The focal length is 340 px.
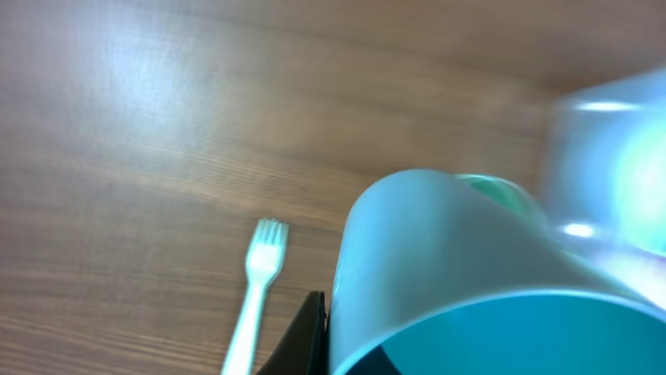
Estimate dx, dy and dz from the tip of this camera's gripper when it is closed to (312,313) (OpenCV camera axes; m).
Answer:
(-0.004, -0.005, -0.017)

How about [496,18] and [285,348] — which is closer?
[285,348]

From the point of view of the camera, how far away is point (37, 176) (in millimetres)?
243

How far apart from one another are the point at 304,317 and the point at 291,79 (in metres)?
0.21

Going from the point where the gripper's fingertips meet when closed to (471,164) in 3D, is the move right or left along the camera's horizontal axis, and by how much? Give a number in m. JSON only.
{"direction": "right", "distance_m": 0.114}

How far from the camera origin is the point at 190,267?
266mm

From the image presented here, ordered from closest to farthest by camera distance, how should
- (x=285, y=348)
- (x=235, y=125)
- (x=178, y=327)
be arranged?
(x=285, y=348)
(x=235, y=125)
(x=178, y=327)

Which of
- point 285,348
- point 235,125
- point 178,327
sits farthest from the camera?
point 178,327

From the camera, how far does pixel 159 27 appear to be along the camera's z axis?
0.776 feet

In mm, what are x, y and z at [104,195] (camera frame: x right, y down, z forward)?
(-171, 5, 250)

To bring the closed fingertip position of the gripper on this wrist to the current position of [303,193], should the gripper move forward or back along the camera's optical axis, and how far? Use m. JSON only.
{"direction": "forward", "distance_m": 0.171}

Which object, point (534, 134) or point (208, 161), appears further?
point (534, 134)

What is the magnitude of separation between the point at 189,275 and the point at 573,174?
13.00 inches

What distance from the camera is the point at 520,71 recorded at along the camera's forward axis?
10.57 inches

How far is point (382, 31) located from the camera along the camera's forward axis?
0.25m

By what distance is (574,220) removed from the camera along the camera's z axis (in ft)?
0.97

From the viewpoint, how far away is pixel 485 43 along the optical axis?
0.26 metres

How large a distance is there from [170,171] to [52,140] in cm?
8.3

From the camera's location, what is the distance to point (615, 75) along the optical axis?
0.910 feet

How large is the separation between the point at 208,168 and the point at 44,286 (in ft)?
0.51

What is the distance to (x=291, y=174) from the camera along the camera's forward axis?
263 mm

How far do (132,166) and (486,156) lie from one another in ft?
0.91

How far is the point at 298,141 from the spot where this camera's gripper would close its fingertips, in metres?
0.18

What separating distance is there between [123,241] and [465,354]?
0.825 feet

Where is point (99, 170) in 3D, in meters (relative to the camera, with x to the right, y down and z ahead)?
(-0.173, -0.013, 0.247)

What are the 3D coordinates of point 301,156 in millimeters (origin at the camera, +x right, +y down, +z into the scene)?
(-25, -24, 261)

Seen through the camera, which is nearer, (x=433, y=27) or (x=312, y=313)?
(x=312, y=313)
